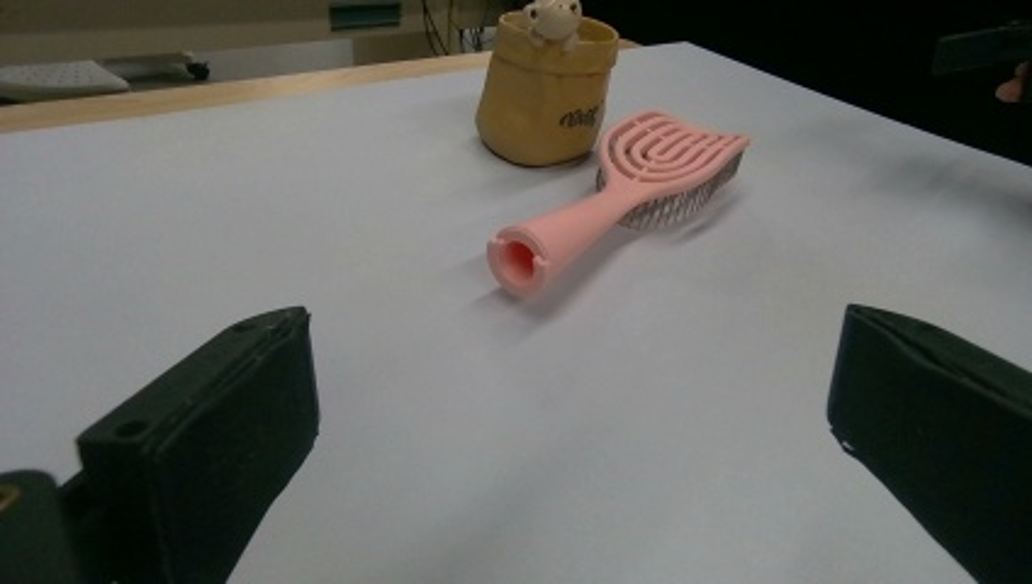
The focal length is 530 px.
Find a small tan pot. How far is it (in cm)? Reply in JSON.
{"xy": [546, 83], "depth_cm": 30.6}
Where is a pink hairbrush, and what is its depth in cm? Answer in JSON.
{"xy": [668, 161], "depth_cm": 30.0}
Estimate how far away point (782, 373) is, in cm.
22.2
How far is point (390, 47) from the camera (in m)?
1.776
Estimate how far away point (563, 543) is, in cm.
15.3
